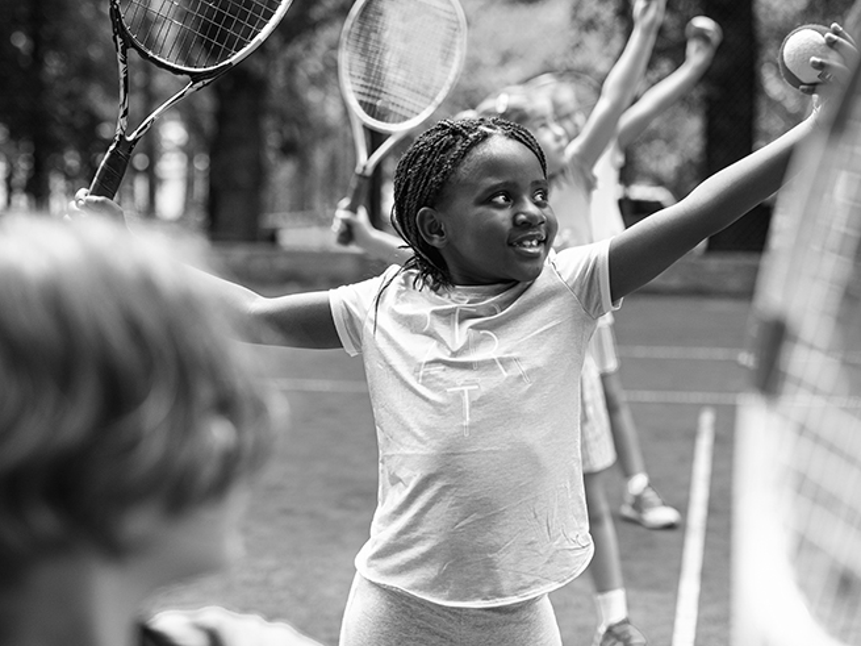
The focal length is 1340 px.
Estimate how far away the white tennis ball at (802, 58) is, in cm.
227.7
